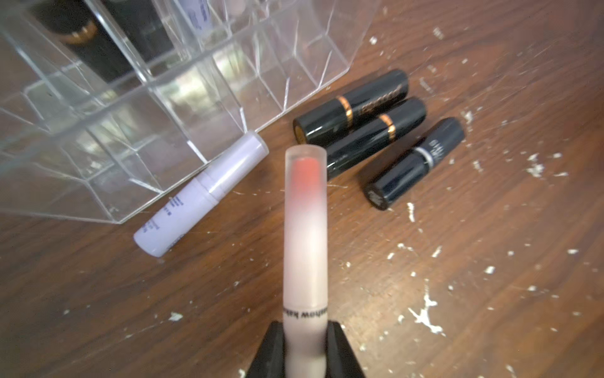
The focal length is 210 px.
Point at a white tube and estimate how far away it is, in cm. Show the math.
Location: (202, 193)
Edge pixels: (190, 181), (213, 206)
Apparent size = √((213 − 190)² + (206 − 181)²) = 34 px
Actual size ≈ 1.8 cm
Distance from the camera = focal length × actual size / apparent size = 210 × 1.8 / 34 = 11.1 cm
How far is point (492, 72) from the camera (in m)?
0.182
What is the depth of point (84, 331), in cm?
11.2
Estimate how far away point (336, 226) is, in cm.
14.1
